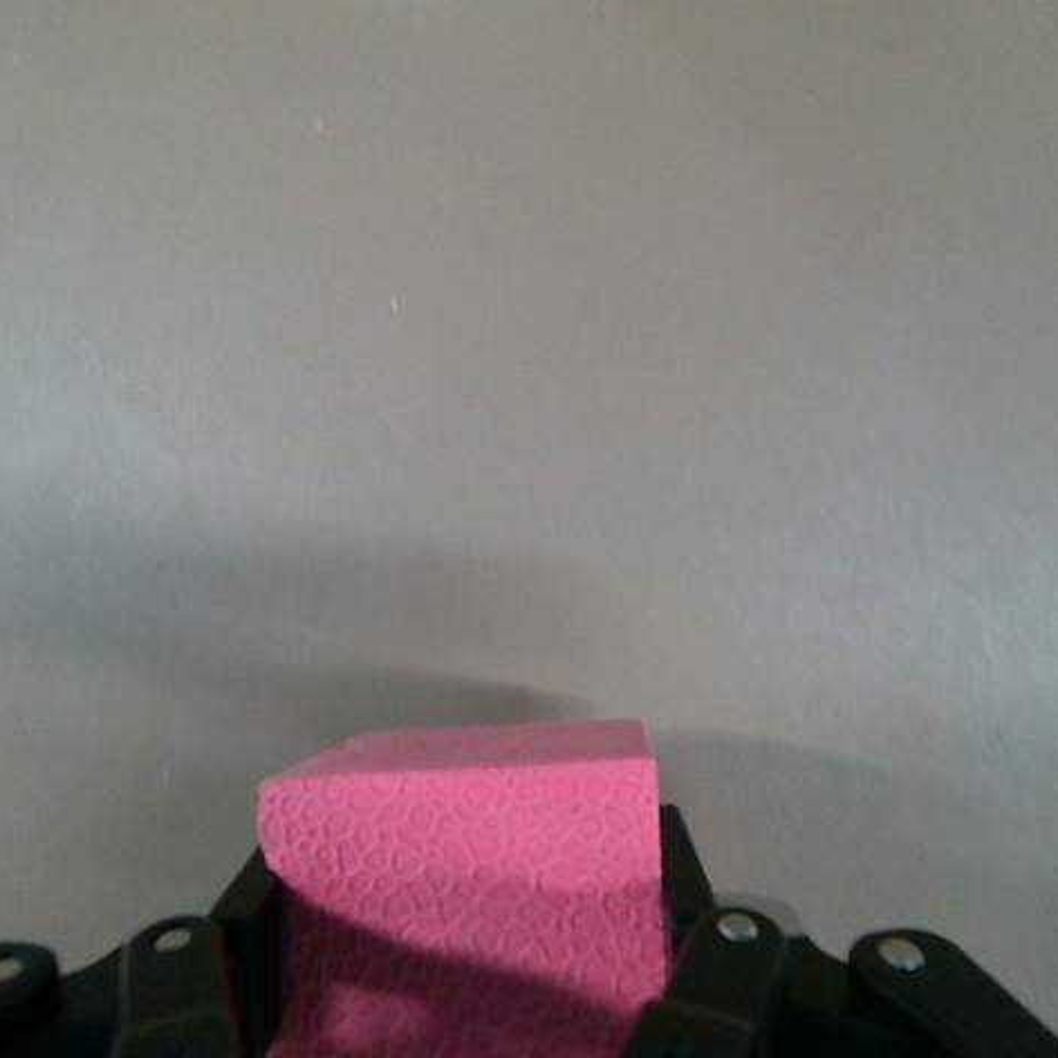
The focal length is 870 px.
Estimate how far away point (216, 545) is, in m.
0.239
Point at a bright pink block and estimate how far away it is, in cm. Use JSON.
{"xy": [471, 873], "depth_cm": 12.4}
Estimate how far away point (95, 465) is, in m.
0.244
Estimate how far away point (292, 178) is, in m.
0.246
